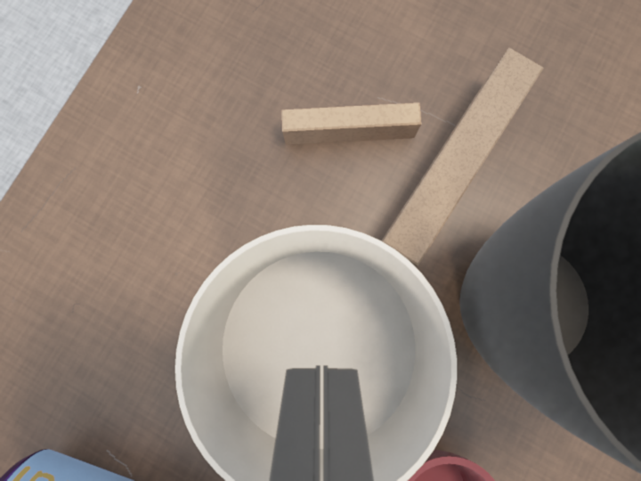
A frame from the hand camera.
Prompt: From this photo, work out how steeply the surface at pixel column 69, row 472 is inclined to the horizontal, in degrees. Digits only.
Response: 78

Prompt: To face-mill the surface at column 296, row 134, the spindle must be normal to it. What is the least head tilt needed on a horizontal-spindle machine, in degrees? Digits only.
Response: 2

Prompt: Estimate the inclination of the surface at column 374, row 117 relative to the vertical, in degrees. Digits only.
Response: 90

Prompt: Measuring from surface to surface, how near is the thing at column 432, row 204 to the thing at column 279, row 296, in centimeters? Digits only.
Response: 0.6

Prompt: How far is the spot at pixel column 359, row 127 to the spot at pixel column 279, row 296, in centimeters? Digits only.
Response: 9.0

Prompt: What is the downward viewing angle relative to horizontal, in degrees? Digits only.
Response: 82

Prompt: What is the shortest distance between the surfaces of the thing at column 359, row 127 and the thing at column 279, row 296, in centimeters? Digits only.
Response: 5.6

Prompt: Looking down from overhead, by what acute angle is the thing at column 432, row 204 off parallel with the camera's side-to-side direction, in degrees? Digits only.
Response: 57

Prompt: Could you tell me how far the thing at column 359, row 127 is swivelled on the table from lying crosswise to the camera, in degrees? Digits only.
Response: 3

